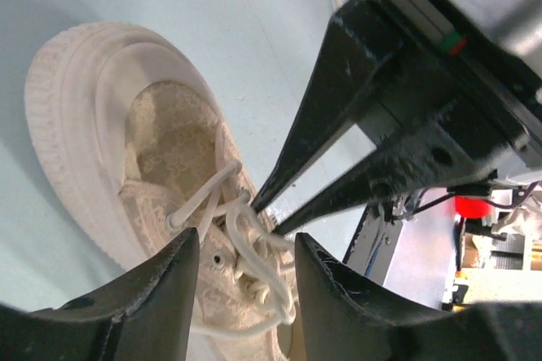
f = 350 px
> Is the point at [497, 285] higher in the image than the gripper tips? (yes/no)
No.
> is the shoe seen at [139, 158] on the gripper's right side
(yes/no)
no
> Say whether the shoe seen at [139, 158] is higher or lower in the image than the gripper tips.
The shoe seen at [139, 158] is higher in the image.
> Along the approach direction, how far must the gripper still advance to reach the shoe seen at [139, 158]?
1.7 inches more.
